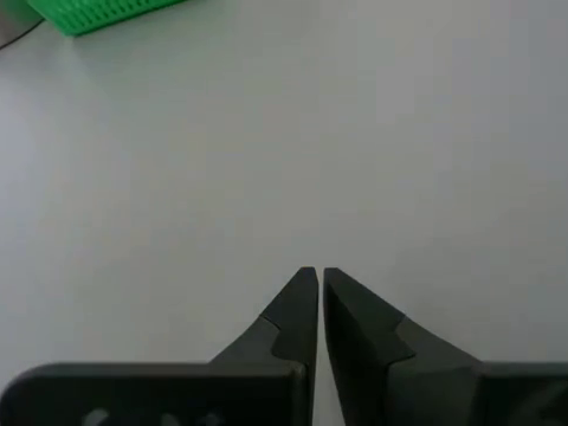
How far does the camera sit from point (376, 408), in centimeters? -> 6.2
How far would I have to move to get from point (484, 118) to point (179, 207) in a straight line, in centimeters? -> 13.9
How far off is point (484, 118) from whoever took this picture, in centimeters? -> 16.0
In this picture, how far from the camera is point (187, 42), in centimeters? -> 26.4
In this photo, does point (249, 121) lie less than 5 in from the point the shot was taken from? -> Nope
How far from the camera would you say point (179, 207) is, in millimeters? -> 177
